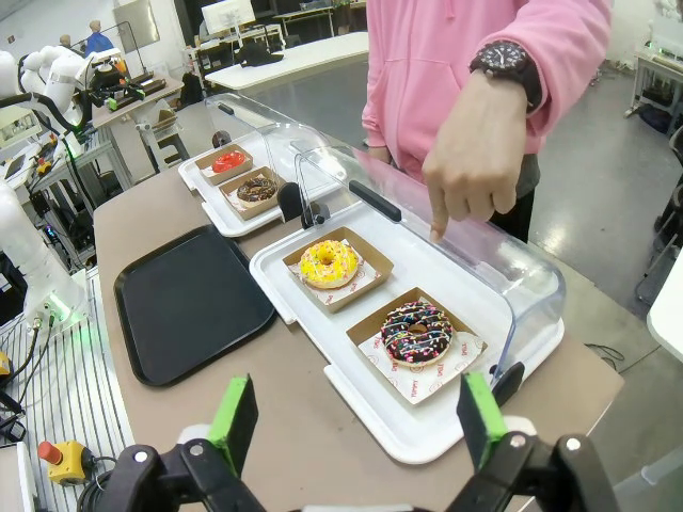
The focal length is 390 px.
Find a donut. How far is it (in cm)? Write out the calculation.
Location: (416, 331)
Edge pixels: (386, 351), (447, 318)
Size in the image = √((447 − 386)² + (351 − 318)²) = 69 px
True size ≈ 9.1 cm
Distance = focal length × true size / size in the image = 390 × 9.1 / 69 = 51.4 cm
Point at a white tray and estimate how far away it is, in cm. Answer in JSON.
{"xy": [416, 434], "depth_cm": 40.8}
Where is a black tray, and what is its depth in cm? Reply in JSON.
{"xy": [190, 301], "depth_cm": 68.9}
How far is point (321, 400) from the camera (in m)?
0.474
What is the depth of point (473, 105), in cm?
30.6
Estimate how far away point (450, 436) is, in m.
0.385
